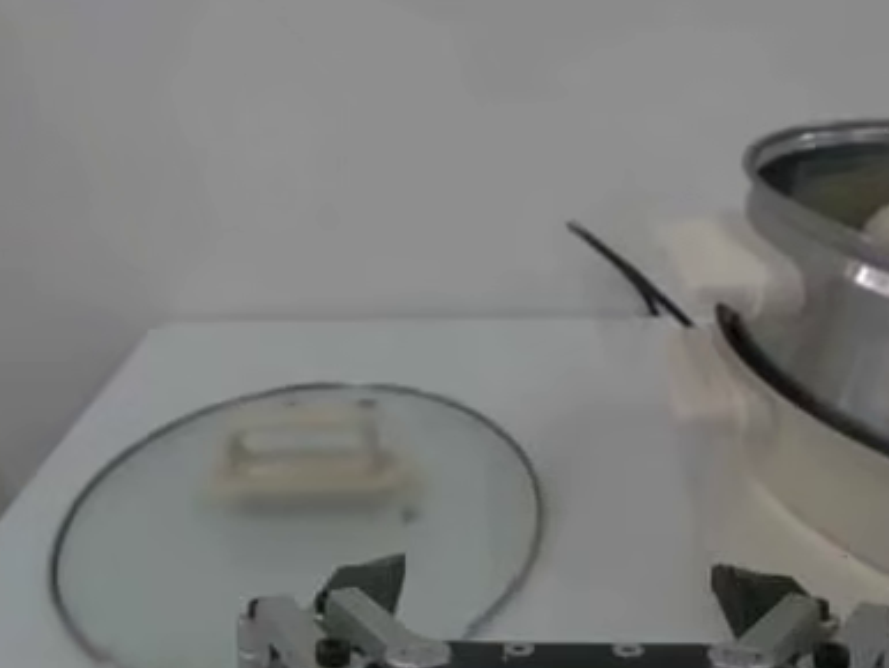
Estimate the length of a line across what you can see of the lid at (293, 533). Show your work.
True size ≈ 26.8 cm
Edges: (57, 602), (530, 465)
Size in pixels = sqrt((530 - 57)^2 + (602 - 465)^2) = 492 px
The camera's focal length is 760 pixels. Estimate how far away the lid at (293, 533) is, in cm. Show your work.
Distance from the camera = focal length * true size / size in pixels = 760 * 26.8 / 492 = 41.4 cm
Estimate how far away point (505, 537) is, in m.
0.43
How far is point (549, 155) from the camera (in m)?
0.60
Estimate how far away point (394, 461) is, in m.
0.44
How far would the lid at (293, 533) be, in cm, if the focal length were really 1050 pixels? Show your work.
Distance from the camera = focal length * true size / size in pixels = 1050 * 26.8 / 492 = 57.2 cm
